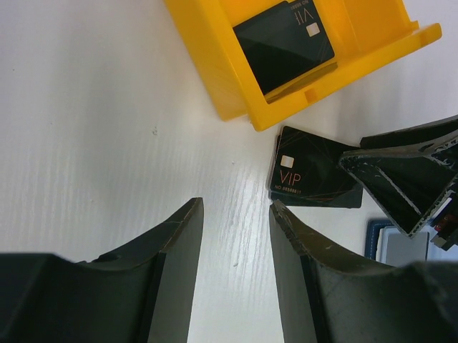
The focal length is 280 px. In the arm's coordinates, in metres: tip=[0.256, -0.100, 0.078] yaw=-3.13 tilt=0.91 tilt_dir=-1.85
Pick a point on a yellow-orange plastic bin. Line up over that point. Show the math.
Yellow-orange plastic bin: pixel (371, 32)
Where the gripper would land: (206, 196)
Error right in the image ≈ 0.135 m
Error up in the image ≈ 0.131 m
Image right, in the arm's axes = (cos(yaw), sin(yaw)) = (cos(-3.13), sin(-3.13)) = (-1.000, -0.012)
Image up, in the arm's axes = (-sin(yaw), cos(yaw)) = (0.012, -1.000)
Move = error right * image right + error up * image up = 0.135 * (-1.000, -0.012) + 0.131 * (0.012, -1.000) = (-0.133, -0.133) m
New position = tip + move = (0.256, -0.100) + (-0.133, -0.133) = (0.123, -0.233) m
Distance to move = sqrt((-0.133)^2 + (-0.133)^2) = 0.188 m
Lined up before the move (within 0.02 m)? 0.188 >= 0.02, so no
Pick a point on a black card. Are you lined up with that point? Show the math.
Black card: pixel (308, 175)
Where the gripper would land: (206, 196)
Error right in the image ≈ 0.086 m
Error up in the image ≈ 0.014 m
Image right, in the arm's axes = (cos(yaw), sin(yaw)) = (cos(-3.13), sin(-3.13)) = (-1.000, -0.012)
Image up, in the arm's axes = (-sin(yaw), cos(yaw)) = (0.012, -1.000)
Move = error right * image right + error up * image up = 0.086 * (-1.000, -0.012) + 0.014 * (0.012, -1.000) = (-0.086, -0.015) m
New position = tip + move = (0.256, -0.100) + (-0.086, -0.015) = (0.170, -0.115) m
Distance to move = sqrt((-0.086)^2 + (-0.015)^2) = 0.087 m
Lined up (within 0.02 m)? 0.087 >= 0.02, so no
